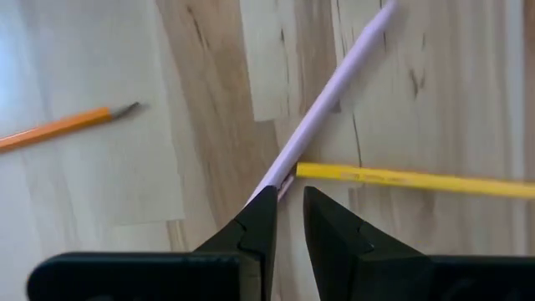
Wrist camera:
From the end effector fingertips to the yellow pencil at pixel x=344, y=172 it is 4.1 centimeters.
The left/right gap between the gripper fingers and the orange pencil at pixel x=94, y=117 measures 10.4 centimeters to the left.
To face the pale pink stick at pixel x=298, y=142 head-on, the hand should translate 0.4 centimeters to the right and 1.3 centimeters up.
